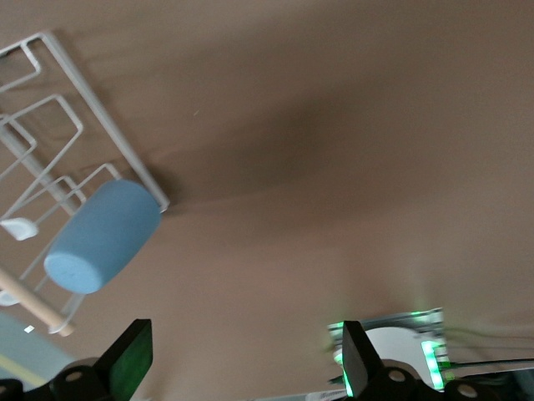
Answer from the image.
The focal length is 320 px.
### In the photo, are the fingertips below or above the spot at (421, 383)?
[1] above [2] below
[1]

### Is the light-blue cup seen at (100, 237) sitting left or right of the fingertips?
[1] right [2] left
[2]

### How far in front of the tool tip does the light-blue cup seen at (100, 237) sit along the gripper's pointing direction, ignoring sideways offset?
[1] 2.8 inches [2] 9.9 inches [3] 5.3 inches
[3]

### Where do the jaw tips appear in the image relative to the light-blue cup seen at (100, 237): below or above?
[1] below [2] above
[1]

